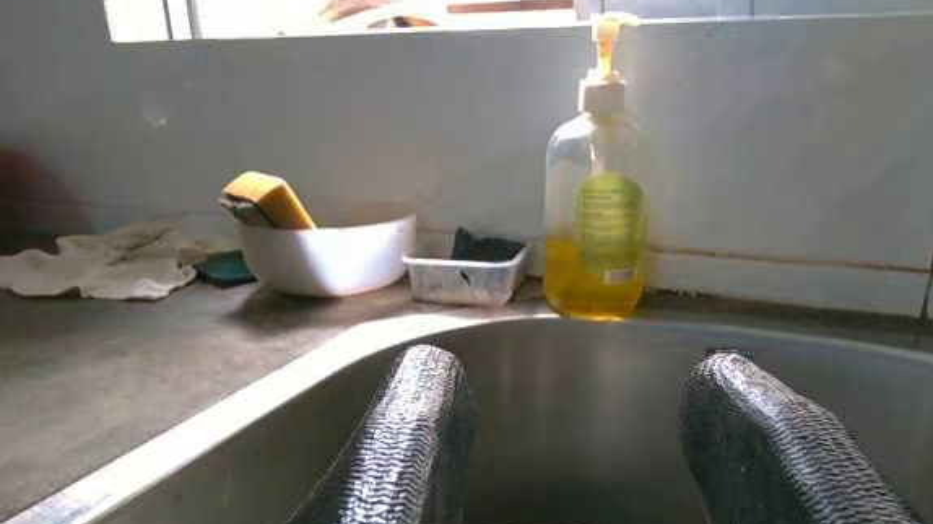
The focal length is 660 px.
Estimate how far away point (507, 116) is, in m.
0.490
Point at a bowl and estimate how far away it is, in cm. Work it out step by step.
Position in the image: (351, 256)
Opposite edges: (249, 268), (414, 238)
Apparent size = √((414 − 249)² + (268 − 238)²) = 168 px
Physical size ≈ 12.2 cm
Depth = focal length × physical size ÷ apparent size = 660 × 12.2 ÷ 168 = 47.9 cm
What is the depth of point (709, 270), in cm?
47.1
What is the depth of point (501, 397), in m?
0.438
